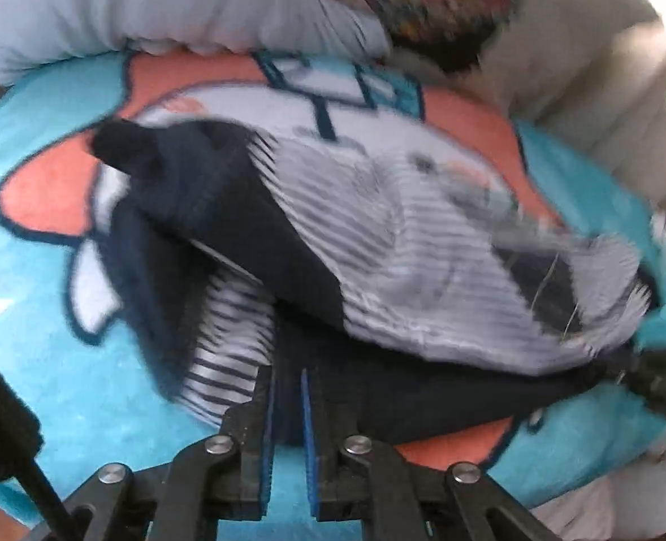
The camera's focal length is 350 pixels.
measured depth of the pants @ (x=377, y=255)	16.9 centimetres
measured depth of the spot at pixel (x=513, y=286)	17.0 centimetres
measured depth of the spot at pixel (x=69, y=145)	19.1 centimetres
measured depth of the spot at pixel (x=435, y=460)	15.7 centimetres
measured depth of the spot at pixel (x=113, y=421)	12.7 centimetres
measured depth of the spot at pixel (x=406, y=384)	15.6 centimetres
